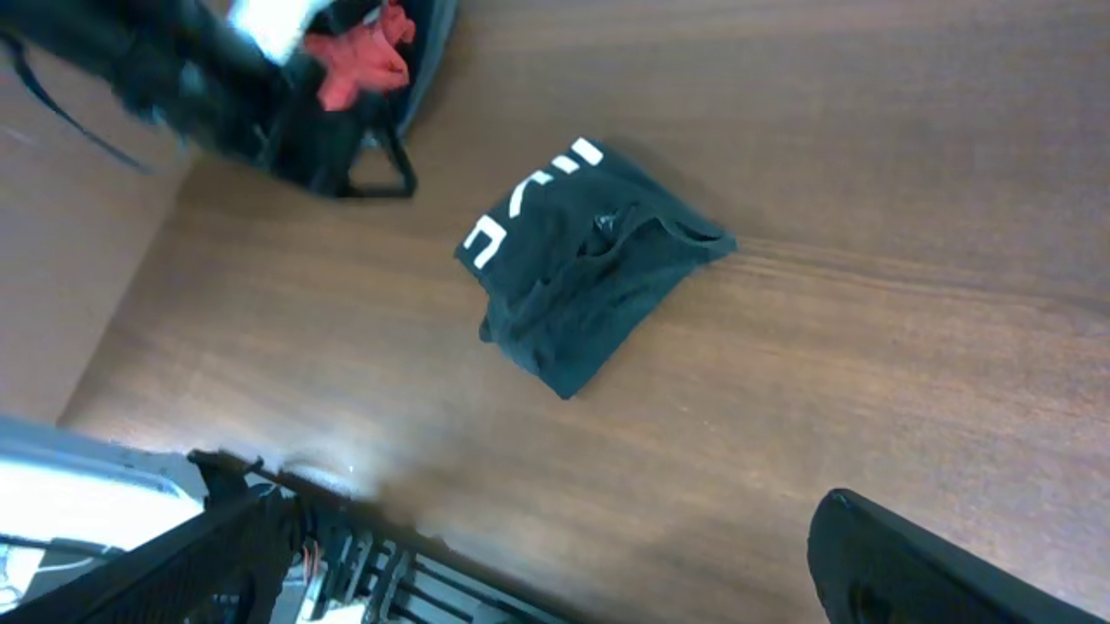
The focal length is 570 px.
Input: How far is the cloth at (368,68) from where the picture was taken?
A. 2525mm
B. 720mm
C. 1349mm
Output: B.
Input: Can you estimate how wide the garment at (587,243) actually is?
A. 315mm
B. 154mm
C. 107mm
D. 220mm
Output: D.
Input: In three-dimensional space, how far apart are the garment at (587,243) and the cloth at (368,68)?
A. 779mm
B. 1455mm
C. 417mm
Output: C.
